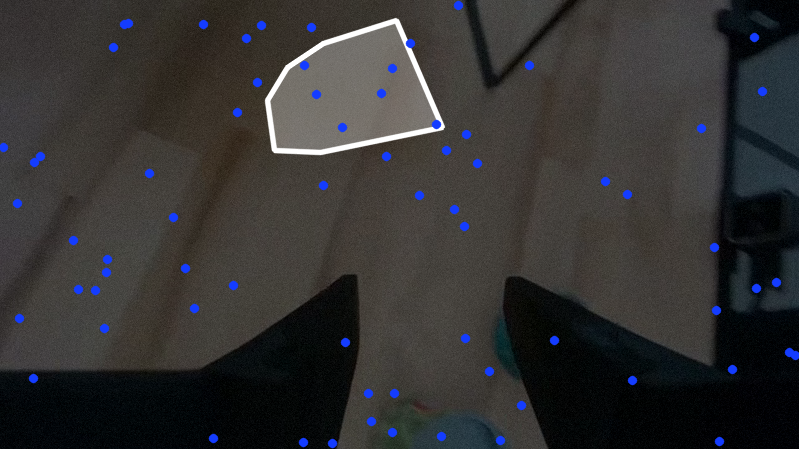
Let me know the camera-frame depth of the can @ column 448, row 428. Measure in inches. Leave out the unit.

8.1

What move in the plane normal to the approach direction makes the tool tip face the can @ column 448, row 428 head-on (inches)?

right: 0.5 / down: 4.4

